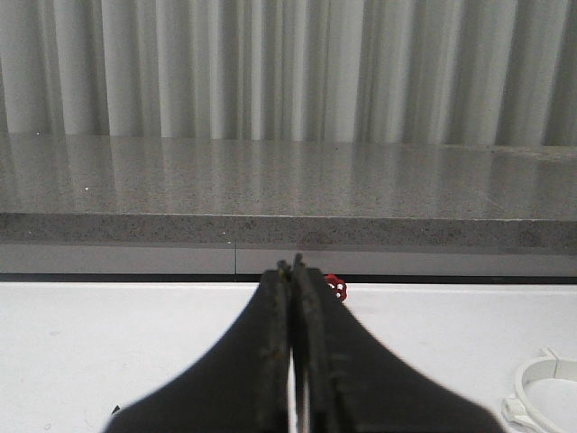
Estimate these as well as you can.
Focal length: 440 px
[request] Which is the closer of the two, pixel 302,101 or pixel 60,391?
[reply] It looks like pixel 60,391 is nearer.
[request] Guess how far pixel 232,63 is from the lens. Report lengths in cm. No need to be exact.
[reply] The depth is 102 cm.
[request] Depth estimate for pixel 19,227, please. Report lengths in cm. No need to be exact.
[reply] Depth: 57 cm.
[request] pixel 13,136 vs pixel 44,255, which is further away
[reply] The more distant is pixel 13,136.
[request] Need depth of pixel 335,226 from the camera. Report lengths in cm. No need to be exact.
[reply] The depth is 58 cm.
[request] Can you measure pixel 44,255 to pixel 19,227? Report lengths in cm. No need to be exact.
[reply] ~5 cm
[request] Calculate the distance from pixel 60,391 to pixel 302,101. Report lengths in cm. No need to be exact.
[reply] Around 78 cm, point to point.
